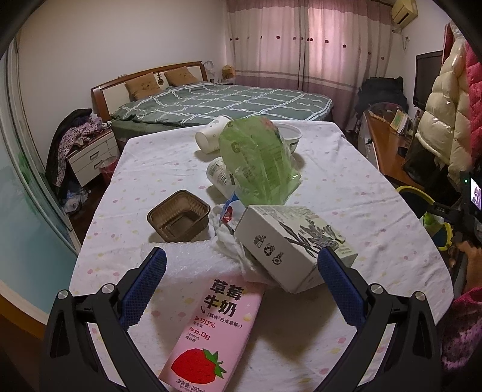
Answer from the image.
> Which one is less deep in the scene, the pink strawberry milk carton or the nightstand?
The pink strawberry milk carton.
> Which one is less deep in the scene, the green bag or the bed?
The green bag.
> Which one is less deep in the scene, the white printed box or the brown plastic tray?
The white printed box.
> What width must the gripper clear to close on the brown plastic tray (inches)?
2.8 inches.
